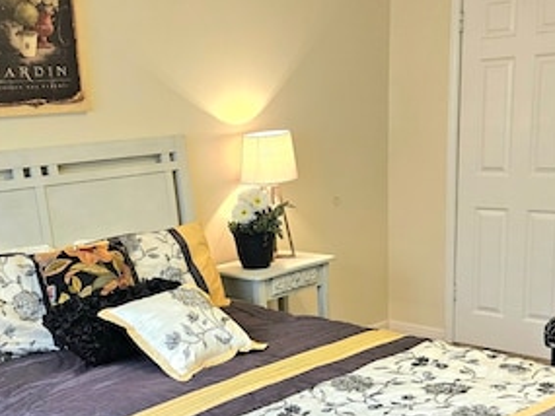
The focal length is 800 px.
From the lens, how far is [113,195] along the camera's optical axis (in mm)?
3426

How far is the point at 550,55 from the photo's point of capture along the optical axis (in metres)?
4.33

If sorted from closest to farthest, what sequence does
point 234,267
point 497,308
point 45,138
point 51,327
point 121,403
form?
1. point 121,403
2. point 51,327
3. point 45,138
4. point 234,267
5. point 497,308

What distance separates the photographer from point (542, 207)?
443 centimetres

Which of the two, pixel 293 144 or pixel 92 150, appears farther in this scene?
pixel 293 144

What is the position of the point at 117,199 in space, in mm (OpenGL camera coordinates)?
(-689, 38, -3439)

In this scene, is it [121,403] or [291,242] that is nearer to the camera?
[121,403]

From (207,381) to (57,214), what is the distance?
1.19 metres

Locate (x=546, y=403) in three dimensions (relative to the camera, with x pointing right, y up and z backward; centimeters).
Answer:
(72, -53, -218)

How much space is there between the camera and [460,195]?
4729 mm

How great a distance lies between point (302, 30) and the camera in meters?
4.39

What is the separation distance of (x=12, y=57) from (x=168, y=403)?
1639 mm

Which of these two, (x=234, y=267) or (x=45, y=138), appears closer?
(x=45, y=138)

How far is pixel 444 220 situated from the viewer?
4.80 m

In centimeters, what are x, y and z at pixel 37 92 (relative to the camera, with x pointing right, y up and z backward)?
(-96, 46, -322)

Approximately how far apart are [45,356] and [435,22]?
3.07m

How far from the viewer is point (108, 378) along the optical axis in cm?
242

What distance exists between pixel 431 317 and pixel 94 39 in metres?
2.67

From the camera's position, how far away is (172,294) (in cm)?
273

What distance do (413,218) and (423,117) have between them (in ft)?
1.95

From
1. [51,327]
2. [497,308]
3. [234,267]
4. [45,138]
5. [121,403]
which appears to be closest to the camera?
[121,403]

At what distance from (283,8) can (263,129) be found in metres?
0.61

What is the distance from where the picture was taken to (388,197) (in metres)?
5.01
